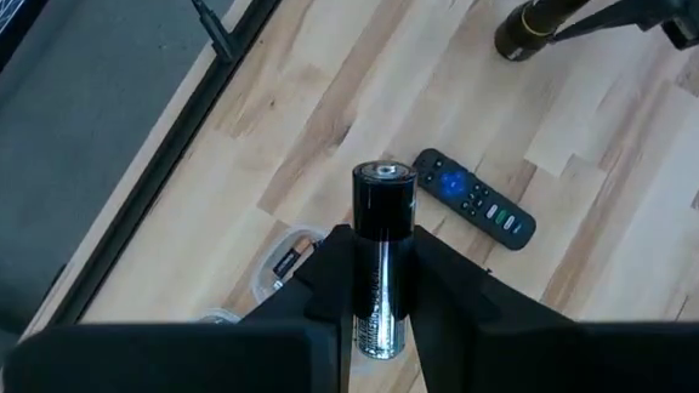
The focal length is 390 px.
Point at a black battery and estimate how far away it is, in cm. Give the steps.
Pixel: (382, 248)
Opposite edges: (384, 161), (384, 359)
Size in the image = 359 - 161 = 198 px
True size: about 4.6 cm
Distance from the camera = focal length * true size / size in the image = 390 * 4.6 / 198 = 9.1 cm
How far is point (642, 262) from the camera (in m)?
0.411
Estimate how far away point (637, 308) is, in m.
0.410
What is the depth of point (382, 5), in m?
0.435
